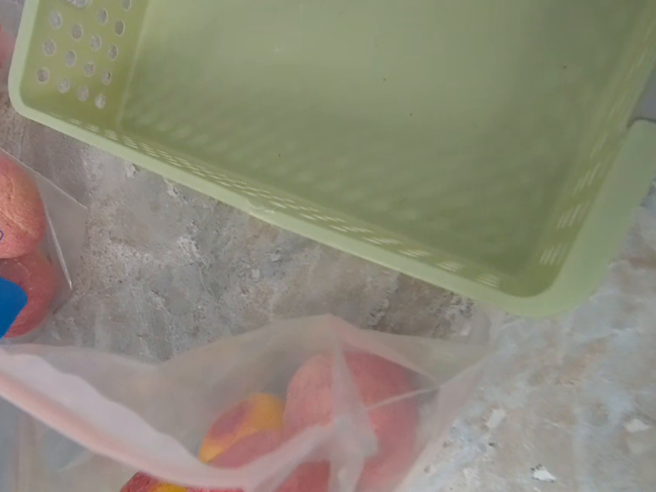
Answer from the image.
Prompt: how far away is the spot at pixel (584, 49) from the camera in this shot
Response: The spot at pixel (584, 49) sits about 28.0 centimetres away.

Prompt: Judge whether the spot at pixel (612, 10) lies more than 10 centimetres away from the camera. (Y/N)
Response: Y

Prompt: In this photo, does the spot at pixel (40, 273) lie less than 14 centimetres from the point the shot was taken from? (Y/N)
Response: N

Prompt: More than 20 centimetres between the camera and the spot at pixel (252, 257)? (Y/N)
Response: Y

